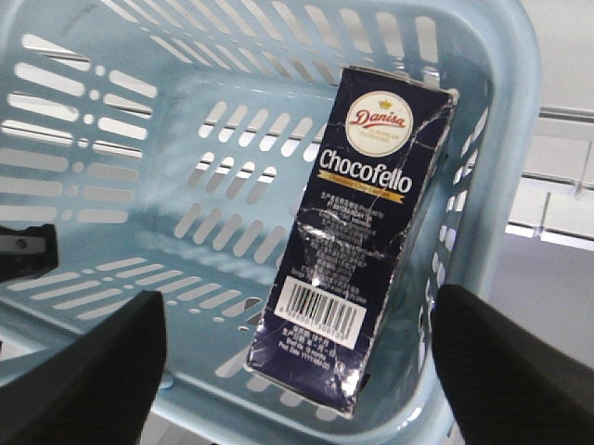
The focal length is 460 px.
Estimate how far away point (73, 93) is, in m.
0.30
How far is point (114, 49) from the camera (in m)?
0.31
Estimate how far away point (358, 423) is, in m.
0.18
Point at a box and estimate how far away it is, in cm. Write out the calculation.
Pixel: (357, 223)
Edge pixels: (298, 393), (403, 80)
Size in pixels = √((403 − 298)² + (393 − 80)²) = 330 px
Physical size ≈ 11.9 cm
Distance from the camera = focal length × physical size / size in pixels = 460 × 11.9 / 330 = 16.6 cm
